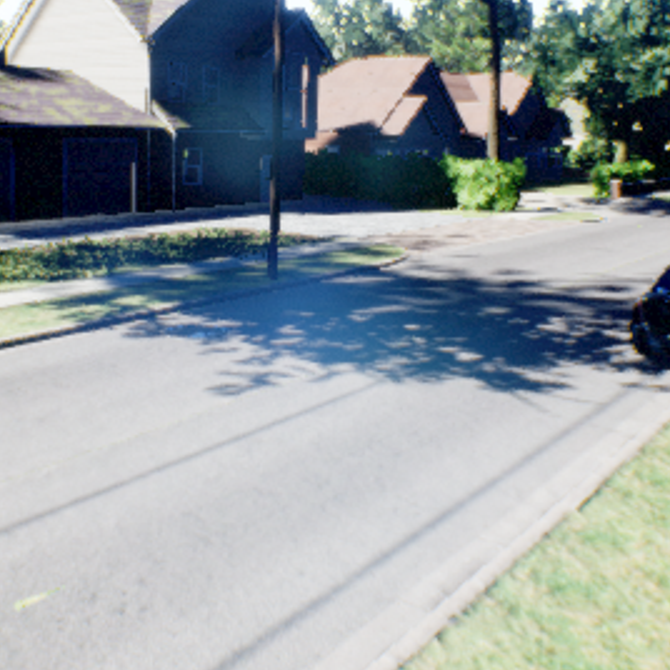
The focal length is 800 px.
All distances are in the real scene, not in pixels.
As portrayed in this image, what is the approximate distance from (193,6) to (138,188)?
8036 millimetres

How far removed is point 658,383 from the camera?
12.7 metres

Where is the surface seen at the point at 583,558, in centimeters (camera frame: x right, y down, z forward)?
(208, 182, 740)

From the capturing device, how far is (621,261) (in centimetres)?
2402

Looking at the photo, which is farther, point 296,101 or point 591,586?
point 296,101

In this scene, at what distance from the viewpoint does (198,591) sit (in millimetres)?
6700

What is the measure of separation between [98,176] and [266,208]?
25.7 ft

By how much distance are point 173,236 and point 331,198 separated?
16.3 m

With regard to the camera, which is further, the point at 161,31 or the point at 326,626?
the point at 161,31

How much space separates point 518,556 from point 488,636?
1232 millimetres

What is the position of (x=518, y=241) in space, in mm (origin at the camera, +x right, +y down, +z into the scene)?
(6073, -3346, 27255)

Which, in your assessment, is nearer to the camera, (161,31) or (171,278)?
(171,278)

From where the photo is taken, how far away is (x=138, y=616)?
633cm

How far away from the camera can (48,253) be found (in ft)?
69.7

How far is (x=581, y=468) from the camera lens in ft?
31.2

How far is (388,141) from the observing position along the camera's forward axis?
142ft

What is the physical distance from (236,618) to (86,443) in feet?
12.1

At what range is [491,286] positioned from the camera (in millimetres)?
19510

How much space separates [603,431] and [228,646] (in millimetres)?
6266

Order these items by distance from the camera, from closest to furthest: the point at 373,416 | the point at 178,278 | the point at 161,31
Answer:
the point at 373,416
the point at 178,278
the point at 161,31

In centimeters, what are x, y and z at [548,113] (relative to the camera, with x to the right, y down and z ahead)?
(1585, -1692, 5956)

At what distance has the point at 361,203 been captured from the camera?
38.1 metres

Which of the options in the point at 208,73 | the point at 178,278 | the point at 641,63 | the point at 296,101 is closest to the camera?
the point at 178,278
